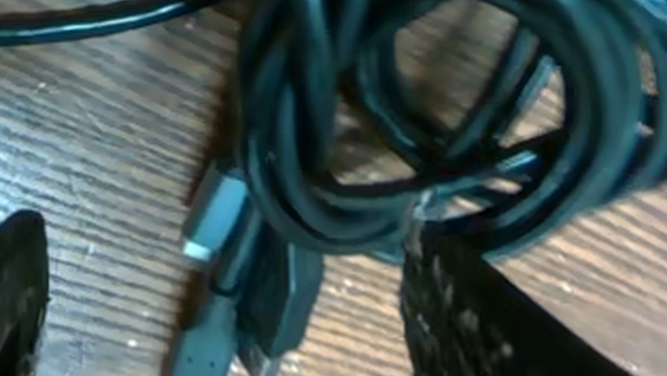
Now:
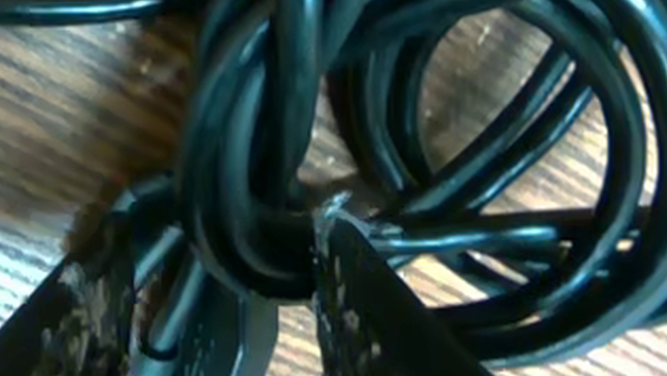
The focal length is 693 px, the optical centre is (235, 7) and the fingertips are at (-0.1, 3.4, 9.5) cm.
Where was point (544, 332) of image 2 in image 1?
[522, 228]
